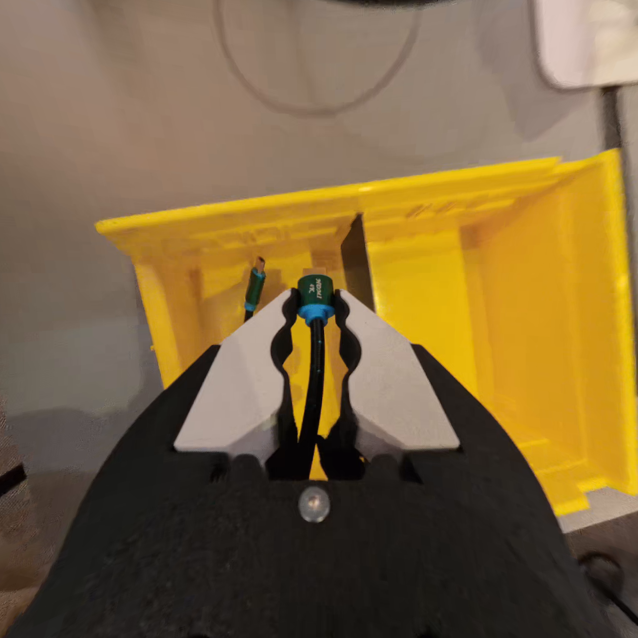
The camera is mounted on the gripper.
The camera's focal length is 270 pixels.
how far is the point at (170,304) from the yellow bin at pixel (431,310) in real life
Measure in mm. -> 220 millimeters
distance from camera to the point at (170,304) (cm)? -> 18.5 centimeters
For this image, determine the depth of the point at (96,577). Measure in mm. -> 41 millimeters
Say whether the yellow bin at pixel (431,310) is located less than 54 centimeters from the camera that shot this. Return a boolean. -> true
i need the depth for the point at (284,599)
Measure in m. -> 0.039 meters
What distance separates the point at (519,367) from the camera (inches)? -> 9.2 inches
